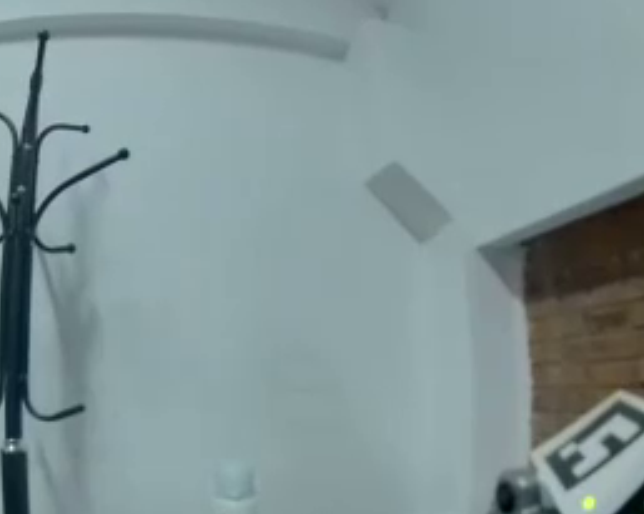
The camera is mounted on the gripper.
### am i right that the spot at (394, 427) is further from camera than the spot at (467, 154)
No

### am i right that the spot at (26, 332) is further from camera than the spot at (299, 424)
No

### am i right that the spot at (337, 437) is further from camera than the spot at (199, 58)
No

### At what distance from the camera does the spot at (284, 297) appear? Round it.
Roughly 95 centimeters

